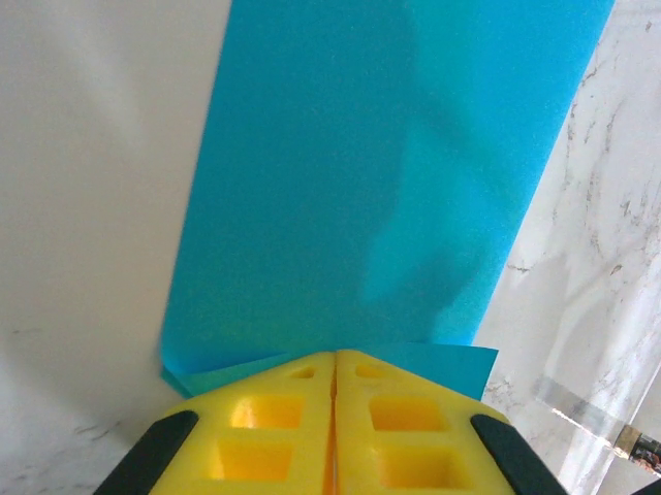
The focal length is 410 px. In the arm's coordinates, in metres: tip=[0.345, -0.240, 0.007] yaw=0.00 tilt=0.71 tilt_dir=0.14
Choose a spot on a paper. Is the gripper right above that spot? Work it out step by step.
Paper: at (382, 175)
Spot straight below the gripper: (333, 371)
Gap right in the picture ≈ 0.011 m
Gap up in the picture ≈ 0.046 m
Picture right, in the arm's axes = (cos(yaw), sin(yaw)) = (cos(0.00), sin(0.00)) = (1.000, 0.000)
Picture up, in the arm's axes = (-sin(yaw), cos(yaw)) = (0.000, 1.000)
Move = gap right × picture right + gap up × picture up = 0.011 × (1.000, 0.000) + 0.046 × (0.000, 1.000) = (0.011, 0.046) m
Target = tip + move = (0.345, -0.240) + (0.011, 0.046) = (0.356, -0.194) m
Length of the move = √(0.011² + 0.046²) = 0.047 m
Lined up (within 0.02 m)? 0.047 ≥ 0.02, so no
